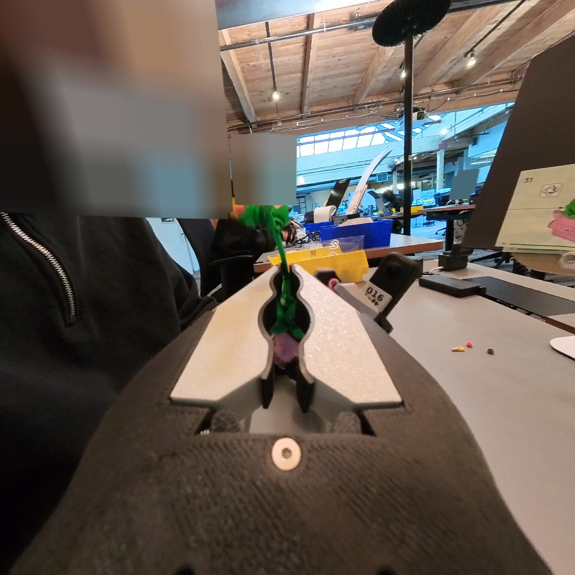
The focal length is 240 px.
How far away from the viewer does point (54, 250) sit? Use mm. 255 millimeters.
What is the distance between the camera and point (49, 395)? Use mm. Point (49, 395) sits about 208 millimeters away.
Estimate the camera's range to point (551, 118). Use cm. It's 30.8 centimeters away.
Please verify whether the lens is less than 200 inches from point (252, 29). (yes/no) Yes.
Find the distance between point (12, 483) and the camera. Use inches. Its depth is about 6.9 inches.
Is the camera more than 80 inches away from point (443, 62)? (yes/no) Yes.
